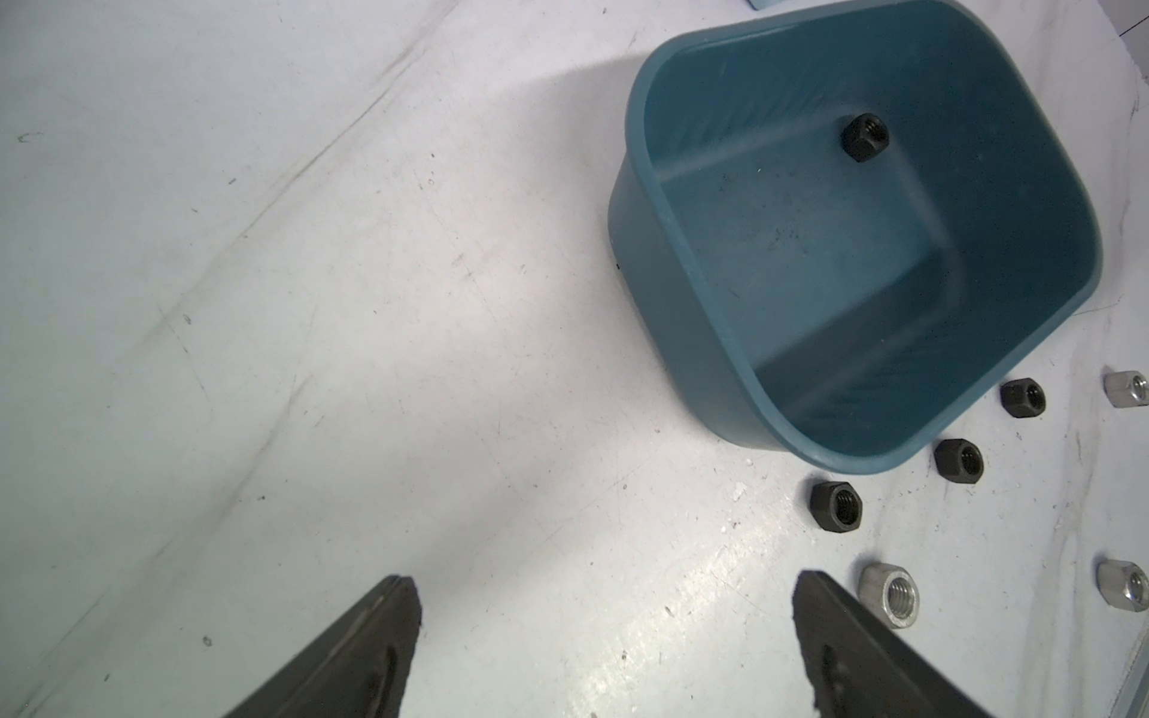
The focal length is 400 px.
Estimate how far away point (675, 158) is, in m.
0.204
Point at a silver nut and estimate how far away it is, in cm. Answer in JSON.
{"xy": [887, 589], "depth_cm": 19.0}
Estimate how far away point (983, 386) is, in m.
0.157
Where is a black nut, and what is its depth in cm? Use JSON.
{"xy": [835, 502], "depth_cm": 19.8}
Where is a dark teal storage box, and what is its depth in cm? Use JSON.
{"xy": [844, 292], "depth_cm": 23.0}
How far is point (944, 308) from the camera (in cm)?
24.8
